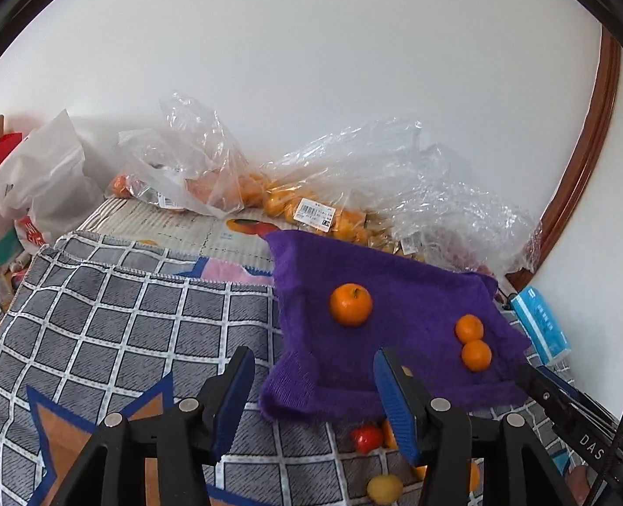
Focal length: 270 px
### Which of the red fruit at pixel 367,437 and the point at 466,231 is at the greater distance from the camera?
Of the red fruit at pixel 367,437 and the point at 466,231, the more distant from the viewpoint is the point at 466,231.

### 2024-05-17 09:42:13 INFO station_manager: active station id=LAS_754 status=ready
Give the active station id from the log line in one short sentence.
The active station id is LAS_754.

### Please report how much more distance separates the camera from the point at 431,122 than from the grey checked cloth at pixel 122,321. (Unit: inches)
The depth of the point at 431,122 exceeds that of the grey checked cloth at pixel 122,321 by 9.4 inches.

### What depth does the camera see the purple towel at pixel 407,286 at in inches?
The photo places the purple towel at pixel 407,286 at a depth of 14.0 inches.

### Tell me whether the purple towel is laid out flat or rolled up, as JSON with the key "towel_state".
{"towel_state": "laid out flat"}

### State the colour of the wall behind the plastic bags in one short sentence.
The wall is white.

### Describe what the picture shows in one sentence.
Black gripper fingers with blue pads reach over a table with a checked cloth, where small fruits lie on and around a purple towel in front of clear plastic bags of fruit.

